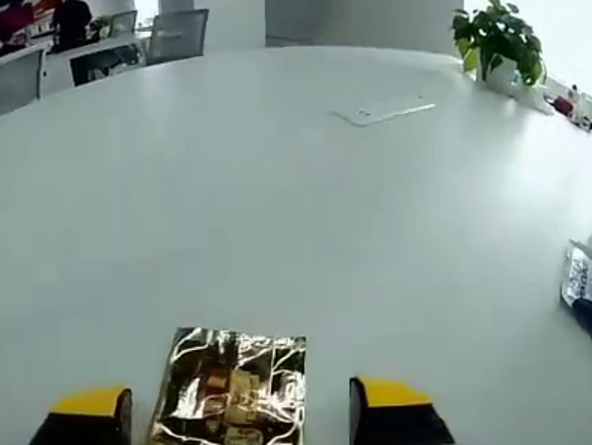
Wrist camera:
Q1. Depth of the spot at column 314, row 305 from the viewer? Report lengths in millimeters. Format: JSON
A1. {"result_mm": 161}

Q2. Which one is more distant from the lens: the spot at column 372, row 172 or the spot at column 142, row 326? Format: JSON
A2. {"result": "spot at column 372, row 172"}

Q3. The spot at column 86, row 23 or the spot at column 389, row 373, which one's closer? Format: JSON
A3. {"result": "spot at column 389, row 373"}

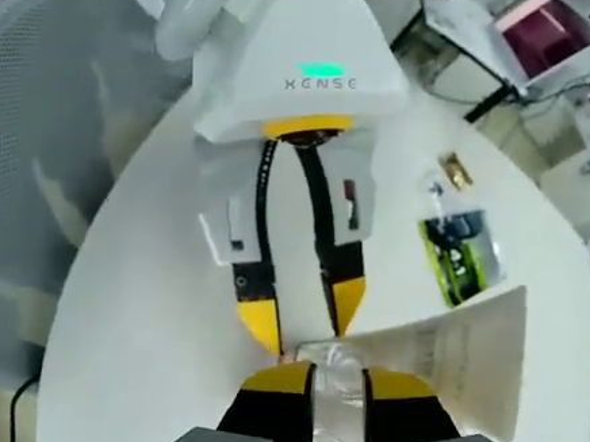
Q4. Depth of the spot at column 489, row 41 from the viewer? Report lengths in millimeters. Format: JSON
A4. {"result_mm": 448}

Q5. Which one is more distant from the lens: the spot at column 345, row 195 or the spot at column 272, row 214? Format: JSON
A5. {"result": "spot at column 272, row 214"}

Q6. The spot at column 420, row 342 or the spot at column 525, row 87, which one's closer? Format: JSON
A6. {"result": "spot at column 420, row 342"}

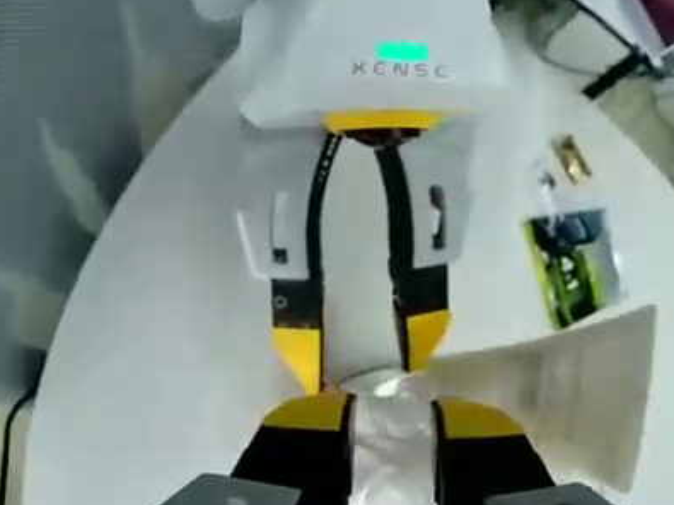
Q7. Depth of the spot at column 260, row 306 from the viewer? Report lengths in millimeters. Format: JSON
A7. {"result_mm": 233}

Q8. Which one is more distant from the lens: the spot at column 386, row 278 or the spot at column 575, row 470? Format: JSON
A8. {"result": "spot at column 386, row 278"}

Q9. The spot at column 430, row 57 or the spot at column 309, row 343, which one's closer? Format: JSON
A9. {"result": "spot at column 430, row 57"}

